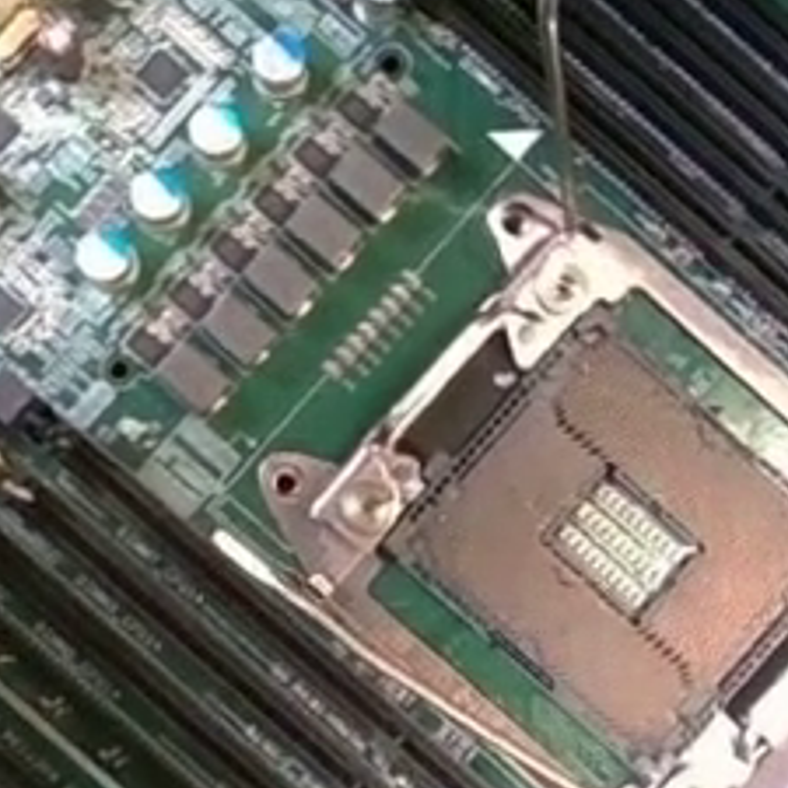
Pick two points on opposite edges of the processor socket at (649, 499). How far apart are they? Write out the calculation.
Real span ≈ 7.9 cm
Endpoints: (462, 723), (773, 353)
Span in pixels = sqrt((773 - 462)^2 + (723 - 353)^2) = 483 px
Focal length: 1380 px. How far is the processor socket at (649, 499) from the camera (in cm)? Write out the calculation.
Depth = focal length * real span / span in pixels = 1380 * 7.9 / 483 = 22.6 cm
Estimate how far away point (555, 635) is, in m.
0.222
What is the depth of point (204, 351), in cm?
22.1
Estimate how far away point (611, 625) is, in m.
0.222
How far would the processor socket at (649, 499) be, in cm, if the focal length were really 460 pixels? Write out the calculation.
Depth = focal length * real span / span in pixels = 460 * 7.9 / 483 = 7.5 cm
